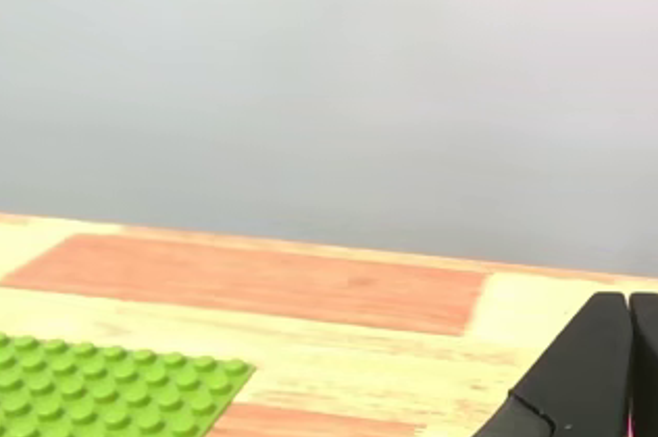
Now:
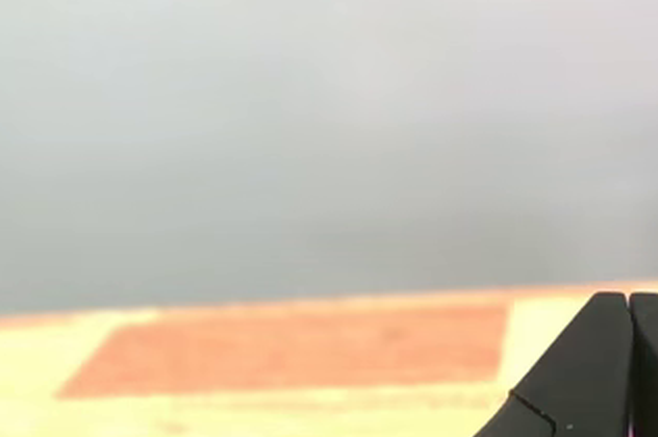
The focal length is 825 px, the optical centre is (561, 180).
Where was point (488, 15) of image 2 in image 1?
[504, 24]
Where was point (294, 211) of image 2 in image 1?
[272, 190]
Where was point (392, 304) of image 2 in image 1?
[365, 256]
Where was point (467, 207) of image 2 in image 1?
[448, 215]
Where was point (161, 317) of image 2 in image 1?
[121, 231]
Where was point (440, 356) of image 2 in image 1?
[407, 308]
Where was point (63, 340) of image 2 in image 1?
[13, 236]
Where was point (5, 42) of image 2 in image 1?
out of view
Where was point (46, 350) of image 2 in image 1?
out of view
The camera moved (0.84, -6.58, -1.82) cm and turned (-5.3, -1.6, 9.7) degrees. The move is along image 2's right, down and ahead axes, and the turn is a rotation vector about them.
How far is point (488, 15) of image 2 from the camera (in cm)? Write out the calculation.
Match in image 1: (504, 24)
Lens distortion: small
Without the rotation = (504, 24) rotated by (5.3, 1.6, -9.7) degrees = (494, -46)
Parallax in y = -46 - 15 = -61 px
Pixels from centre = -46 - 180 = -226 px
Depth = (focal length × move down - pixels from centre × move ahead) / parallax = (825 × (-6.58) - (-226) × (-1.82)) / (-61) = (-5428.5 - 411.32) / (-61) = -5839.82 / (-61) = 95.7 cm
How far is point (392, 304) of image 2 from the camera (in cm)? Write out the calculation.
Match in image 1: (365, 256)
Lens distortion: small
Without the rotation = (365, 256) rotated by (5.3, 1.6, -9.7) degrees = (399, 209)
Parallax in y = 209 - 304 = -95 px
Pixels from centre = 209 - 180 = 29 px
Depth = (focal length × move down - pixels from centre × move ahead) / parallax = (825 × (-6.58) - 29 × (-1.82)) / (-95) = (-5428.5 - (-52.78)) / (-95) = -5375.72 / (-95) = 56.6 cm
